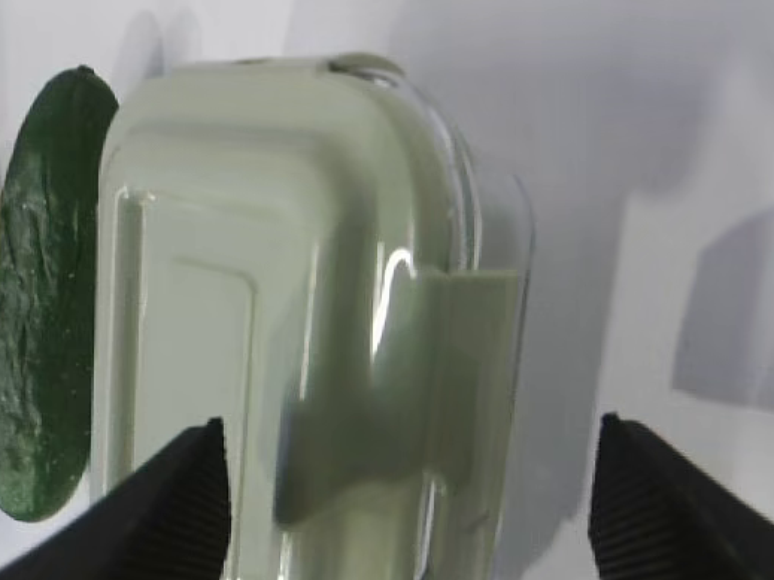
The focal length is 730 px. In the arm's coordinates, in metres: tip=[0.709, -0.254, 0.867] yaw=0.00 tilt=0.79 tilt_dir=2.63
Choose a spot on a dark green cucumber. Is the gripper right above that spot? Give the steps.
Dark green cucumber: at (33, 372)
Spot straight below the gripper: (406, 467)
Gap right in the picture ≈ -0.193 m
Gap up in the picture ≈ -0.006 m (as if seen from straight overhead; perspective puts the point's pixel above the landing spot)
Picture right, in the arm's axes = (cos(yaw), sin(yaw)) = (cos(0.00), sin(0.00)) = (1.000, 0.000)
Picture up, in the arm's axes = (-sin(yaw), cos(yaw)) = (0.000, 1.000)
Move = gap right × picture right + gap up × picture up = -0.193 × (1.000, 0.000) + (-0.006) × (0.000, 1.000) = (-0.193, -0.006) m
Goal = tip + move = (0.709, -0.254) + (-0.193, -0.006) = (0.516, -0.260) m
Length of the move = √((-0.193)² + (-0.006)²) = 0.193 m
Lined up (within 0.02 m)? 0.193 ≥ 0.02, so no
